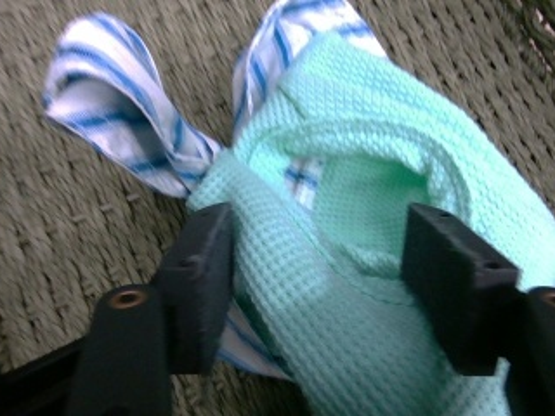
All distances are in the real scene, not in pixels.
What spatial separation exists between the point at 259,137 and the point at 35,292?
103 millimetres

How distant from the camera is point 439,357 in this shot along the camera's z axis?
0.080m

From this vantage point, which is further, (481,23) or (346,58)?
(481,23)

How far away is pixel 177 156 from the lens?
10.6 cm

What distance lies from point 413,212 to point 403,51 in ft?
0.354

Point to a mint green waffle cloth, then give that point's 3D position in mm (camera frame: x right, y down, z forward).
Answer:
[335, 286], at (14, 19, 90)

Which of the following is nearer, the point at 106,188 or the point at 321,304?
the point at 321,304

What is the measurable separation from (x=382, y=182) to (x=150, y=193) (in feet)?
0.299

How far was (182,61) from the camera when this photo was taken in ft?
0.541

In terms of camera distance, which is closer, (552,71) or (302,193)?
(302,193)

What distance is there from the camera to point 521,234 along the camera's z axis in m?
0.097

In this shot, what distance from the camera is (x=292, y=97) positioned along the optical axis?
125 millimetres

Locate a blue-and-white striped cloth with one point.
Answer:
[104, 96]

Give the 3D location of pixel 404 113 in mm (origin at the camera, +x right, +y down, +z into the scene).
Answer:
(41, -30, 120)

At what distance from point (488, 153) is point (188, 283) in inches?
3.99

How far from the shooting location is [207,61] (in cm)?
16.5

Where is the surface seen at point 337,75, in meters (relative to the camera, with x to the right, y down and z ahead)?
(0.021, -0.045, 0.128)

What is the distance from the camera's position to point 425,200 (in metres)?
0.108

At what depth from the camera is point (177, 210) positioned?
0.493 feet
